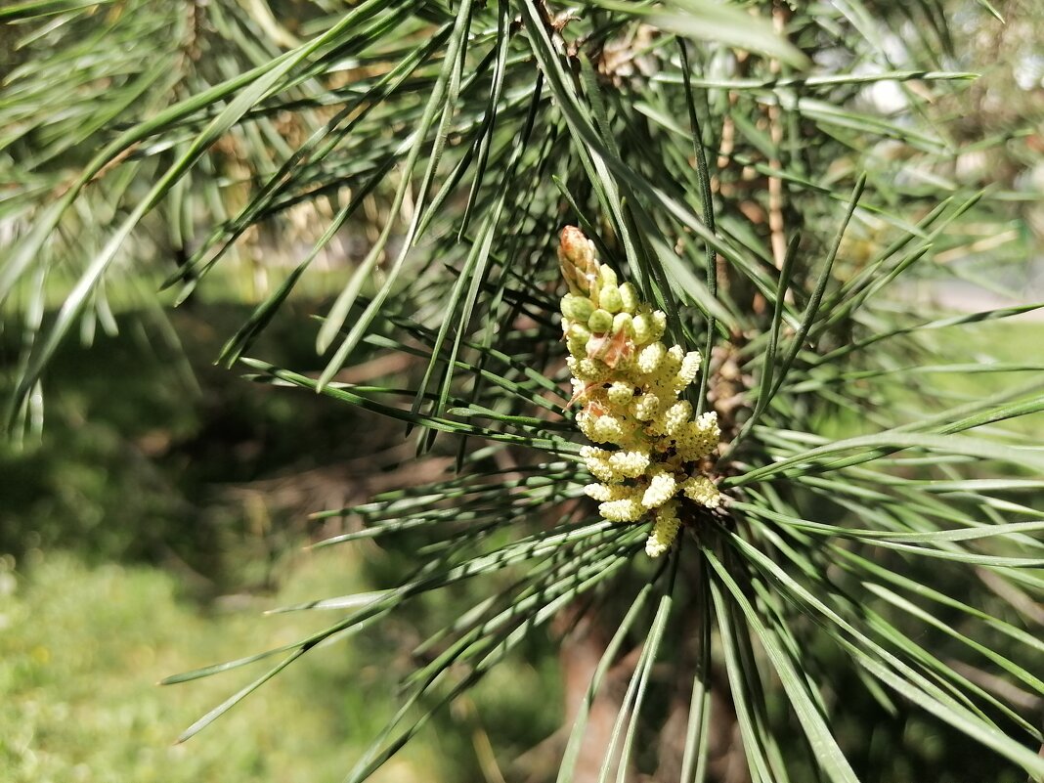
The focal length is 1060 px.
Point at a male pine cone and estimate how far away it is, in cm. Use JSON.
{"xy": [633, 398], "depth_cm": 12.8}
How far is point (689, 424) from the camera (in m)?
0.131
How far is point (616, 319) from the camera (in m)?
0.121
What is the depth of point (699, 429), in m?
0.130
